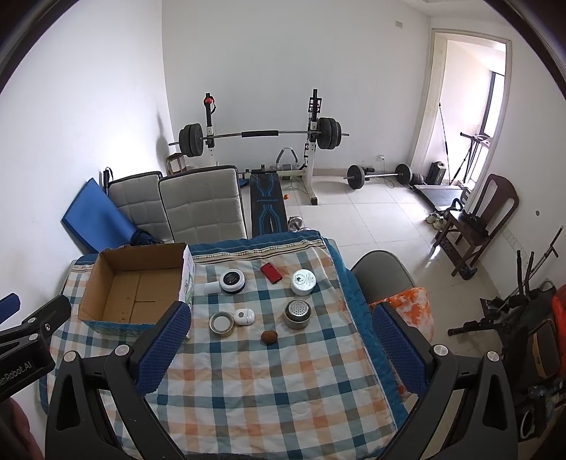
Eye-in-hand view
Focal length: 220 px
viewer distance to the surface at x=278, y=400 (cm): 38.8
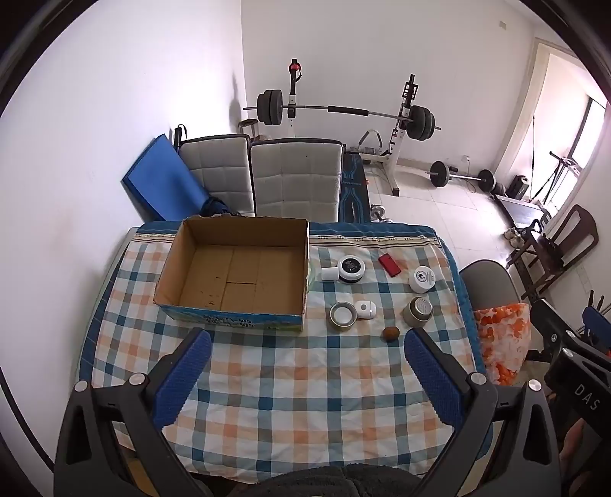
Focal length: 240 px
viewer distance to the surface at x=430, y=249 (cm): 63.0
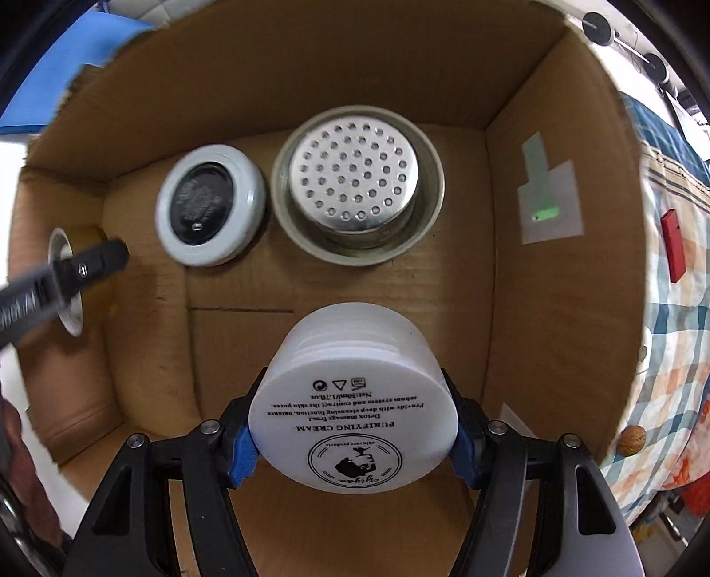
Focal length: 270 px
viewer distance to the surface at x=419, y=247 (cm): 14.5
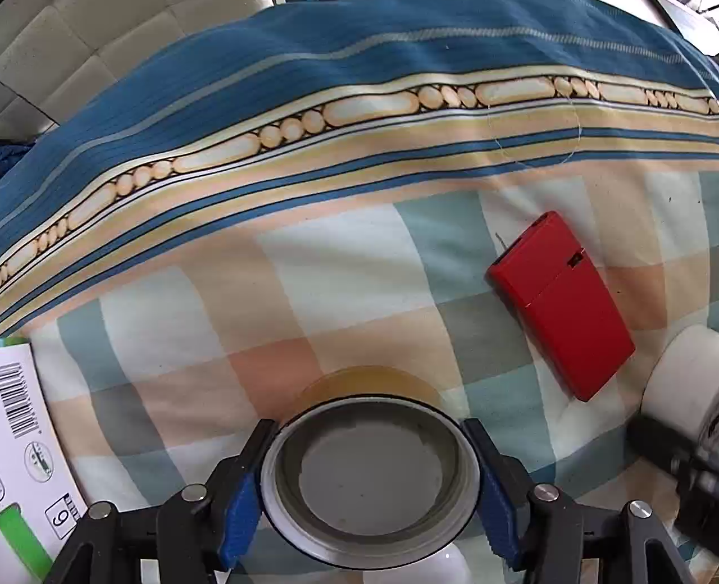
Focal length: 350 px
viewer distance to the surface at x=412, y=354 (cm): 11.0
